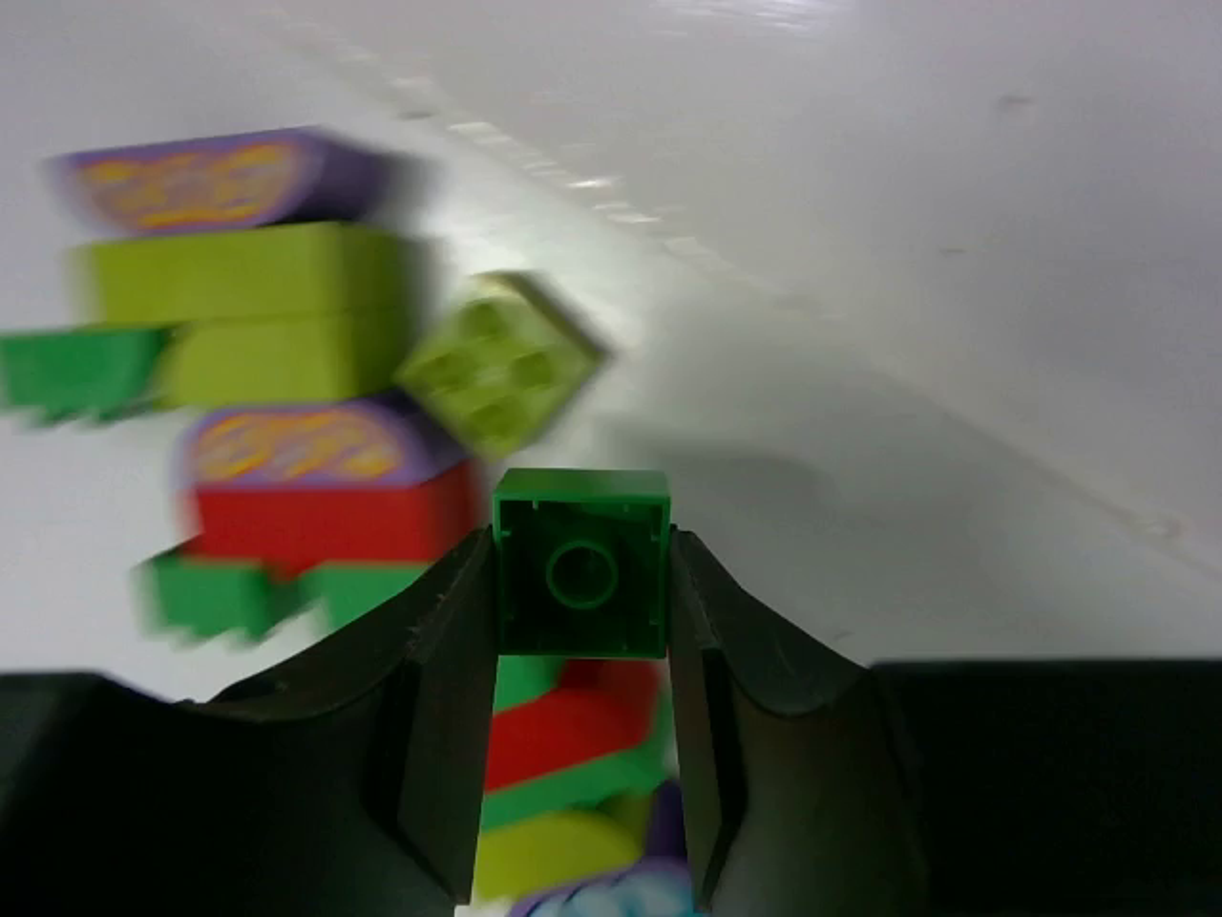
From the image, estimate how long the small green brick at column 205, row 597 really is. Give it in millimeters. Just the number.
36
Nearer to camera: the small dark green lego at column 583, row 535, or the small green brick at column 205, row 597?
small dark green lego
